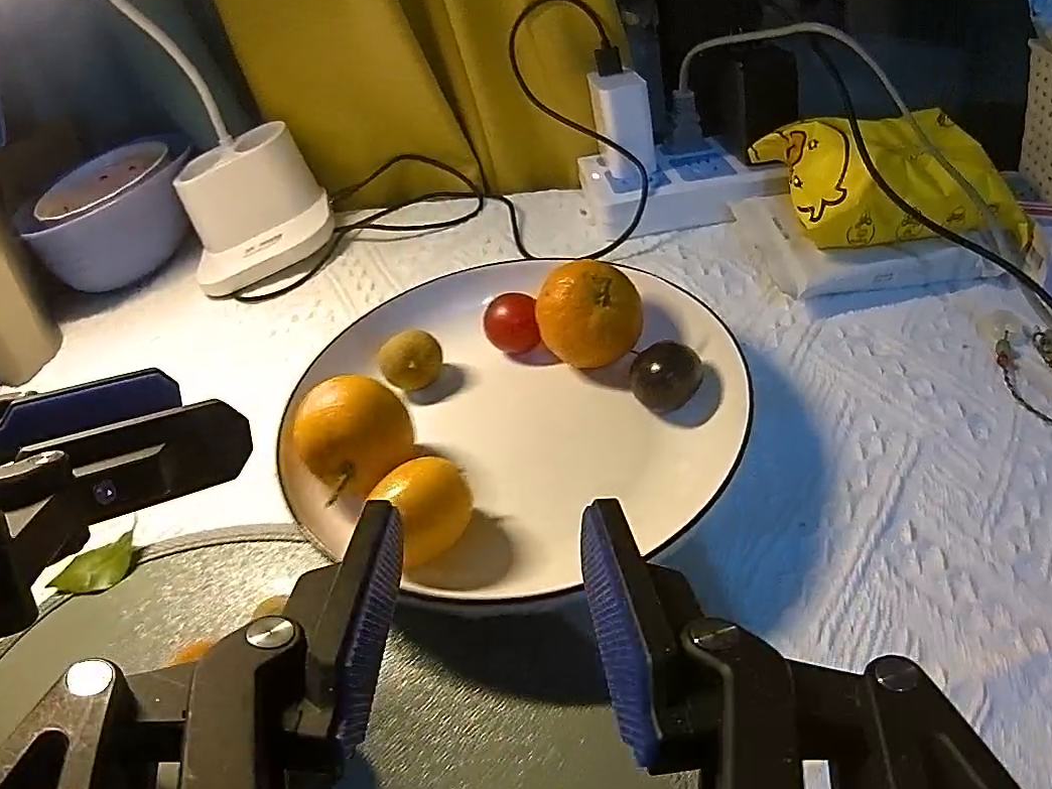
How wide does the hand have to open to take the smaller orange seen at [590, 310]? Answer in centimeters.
4.3 centimeters

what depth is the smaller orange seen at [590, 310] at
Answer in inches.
9.4 inches

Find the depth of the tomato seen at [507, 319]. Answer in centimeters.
26.7 centimeters

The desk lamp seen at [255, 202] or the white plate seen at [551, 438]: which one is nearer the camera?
The white plate

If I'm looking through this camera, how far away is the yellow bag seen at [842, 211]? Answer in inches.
9.9 inches

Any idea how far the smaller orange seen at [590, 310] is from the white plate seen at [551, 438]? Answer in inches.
2.0 inches

